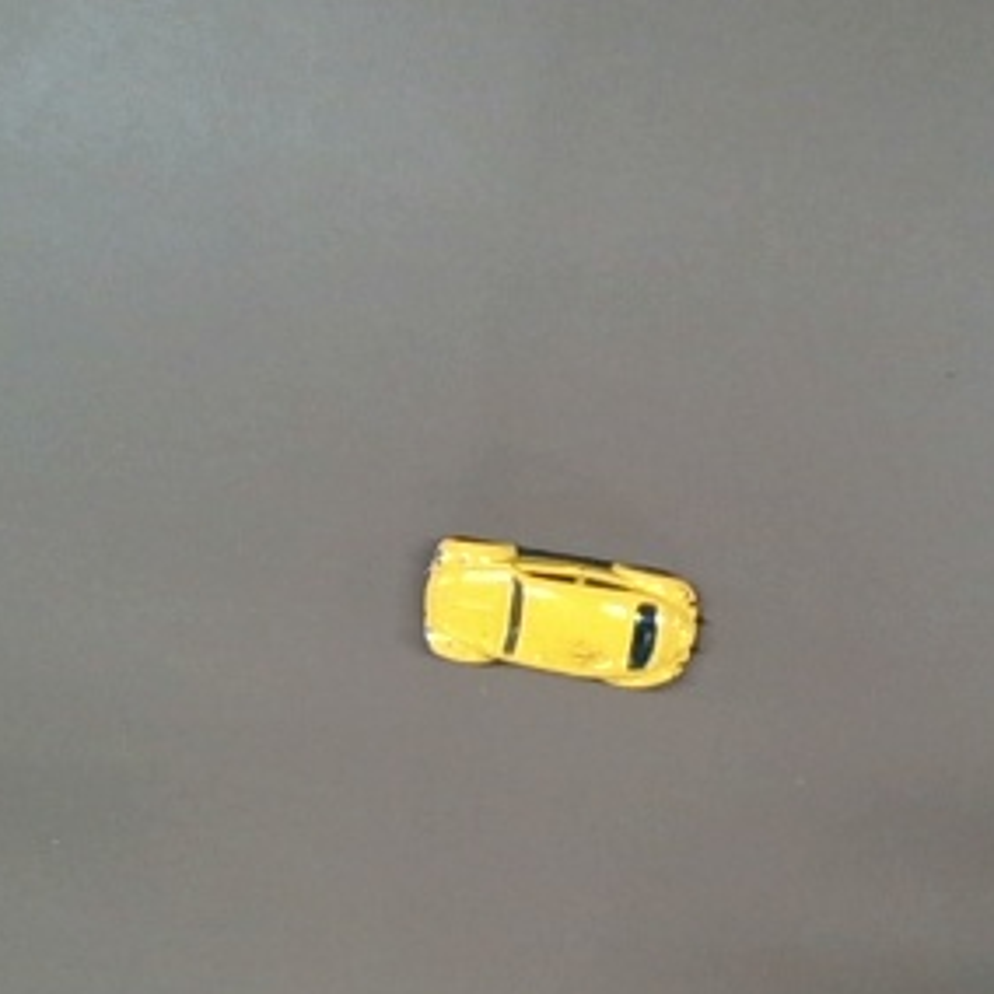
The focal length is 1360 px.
Judging from the image, the yellow beetle car at 547,610 is about 4.1 inches long.
Measured across, the yellow beetle car at 547,610 comes to 1.7 inches.
